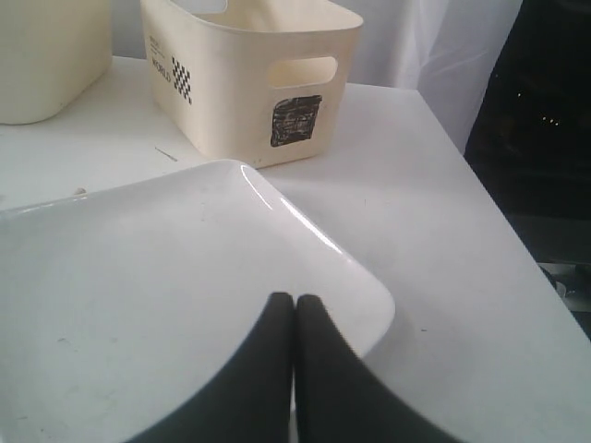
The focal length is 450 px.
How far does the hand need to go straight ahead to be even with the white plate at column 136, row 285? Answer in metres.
0.19 metres
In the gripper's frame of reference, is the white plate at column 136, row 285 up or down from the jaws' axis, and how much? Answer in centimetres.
10 centimetres down
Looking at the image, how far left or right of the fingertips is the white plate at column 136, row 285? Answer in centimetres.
12 centimetres to the left
